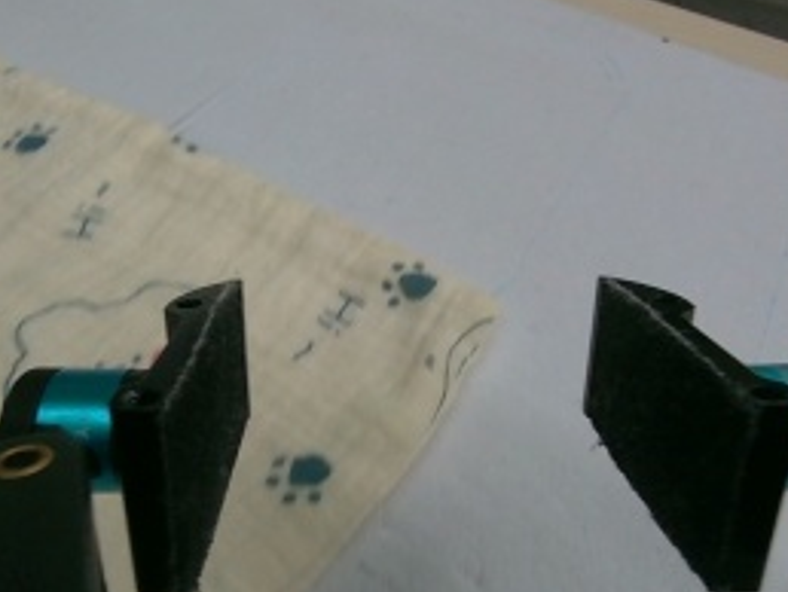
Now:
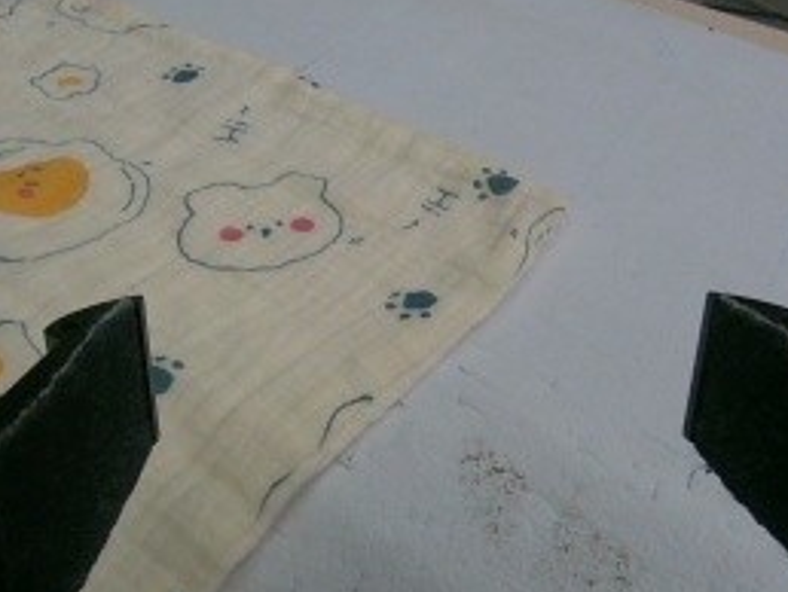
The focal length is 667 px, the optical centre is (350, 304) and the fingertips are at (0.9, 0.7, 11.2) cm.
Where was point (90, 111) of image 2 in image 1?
out of view
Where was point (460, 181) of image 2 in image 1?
[367, 281]
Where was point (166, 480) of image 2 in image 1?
out of view
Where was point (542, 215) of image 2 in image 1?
[465, 330]
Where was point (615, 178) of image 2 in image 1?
[556, 263]
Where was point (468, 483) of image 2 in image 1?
out of view
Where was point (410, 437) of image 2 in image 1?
out of view
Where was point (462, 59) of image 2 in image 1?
[375, 99]
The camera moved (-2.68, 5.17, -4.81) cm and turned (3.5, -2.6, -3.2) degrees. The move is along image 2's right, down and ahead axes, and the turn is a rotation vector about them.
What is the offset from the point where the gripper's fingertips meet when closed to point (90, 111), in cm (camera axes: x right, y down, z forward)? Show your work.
Same point in image 1: out of view, so can't triangulate
Estimated depth ≈ 27.3 cm
Right of the camera = (x - centre x) · depth / focal length = (90 - 350) · 27.3 / 667 = -10.6 cm
Down from the camera = (y - centre y) · depth / focal length = (111 - 304) · 27.3 / 667 = -7.9 cm
From the fingertips = (right, down, depth) - fingertips = (-10.6, -7.9, 27.3) - (0.9, 0.7, 11.2) = (-11.5, -8.6, 16.1) cm
Between the fingers? no
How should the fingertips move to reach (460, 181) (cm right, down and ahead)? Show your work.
Same point in image 1: (367, 281)
Lens distortion: small
With the camera's turn undone = (367, 281) rotated by (-3.5, 2.6, 3.2) degrees = (397, 324)
Shift in y = 324 - 181 = 143 px
Pixels from centre = 324 - 304 = 20 px
Depth = (focal length · move down - pixels from centre · move ahead) / shift = (667 · 5.17 - 20 · (-4.81)) / 143 = (3448.39 - (-96.2)) / 143 = 3544.59 / 143 = 24.8 cm
Right of the camera = (x - centre x) · depth / focal length = (460 - 350) · 24.8 / 667 = 4.1 cm
Down from the camera = (y - centre y) · depth / focal length = (181 - 304) · 24.8 / 667 = -4.6 cm
From the fingertips = (right, down, depth) - fingertips = (4.1, -4.6, 24.8) - (0.9, 0.7, 11.2) = (3.2, -5.3, 13.6) cm
Between the fingers? no
